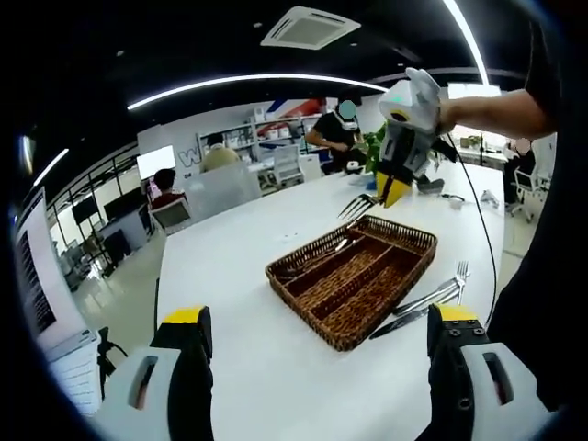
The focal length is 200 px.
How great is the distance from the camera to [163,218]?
1450 millimetres

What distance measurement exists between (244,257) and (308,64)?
477.3 cm

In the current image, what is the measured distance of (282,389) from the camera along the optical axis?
0.662 ft

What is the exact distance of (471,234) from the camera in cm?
45.2

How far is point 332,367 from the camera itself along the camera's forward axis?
230 mm

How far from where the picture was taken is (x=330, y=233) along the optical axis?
52.1 cm

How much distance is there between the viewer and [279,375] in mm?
224

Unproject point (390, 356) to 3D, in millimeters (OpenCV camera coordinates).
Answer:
(118, 195, 224)

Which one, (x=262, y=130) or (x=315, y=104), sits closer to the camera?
(x=262, y=130)

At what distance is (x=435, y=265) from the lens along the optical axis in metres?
0.390

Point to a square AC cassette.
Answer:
(306, 26)

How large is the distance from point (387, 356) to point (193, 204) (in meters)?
1.177

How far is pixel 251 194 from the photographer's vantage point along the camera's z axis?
119.6 centimetres

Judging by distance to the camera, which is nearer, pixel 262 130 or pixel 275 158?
pixel 275 158

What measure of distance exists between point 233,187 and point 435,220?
3.596 feet

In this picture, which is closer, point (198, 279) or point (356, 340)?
point (356, 340)

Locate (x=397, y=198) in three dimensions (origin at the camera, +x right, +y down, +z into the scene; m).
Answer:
(0.126, -0.040, 0.264)

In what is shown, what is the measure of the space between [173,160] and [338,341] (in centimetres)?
327.0
